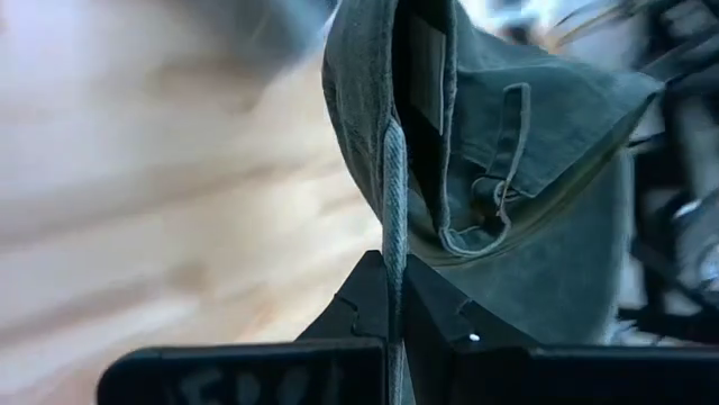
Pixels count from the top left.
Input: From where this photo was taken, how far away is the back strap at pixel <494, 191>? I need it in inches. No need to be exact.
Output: 7 inches from the camera.
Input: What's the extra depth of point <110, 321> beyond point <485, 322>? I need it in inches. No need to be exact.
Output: Something like 9 inches.
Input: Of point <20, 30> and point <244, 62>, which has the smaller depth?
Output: Point <20, 30> is nearer the lens.
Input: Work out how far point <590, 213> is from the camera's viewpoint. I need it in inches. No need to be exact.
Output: Close to 8 inches.
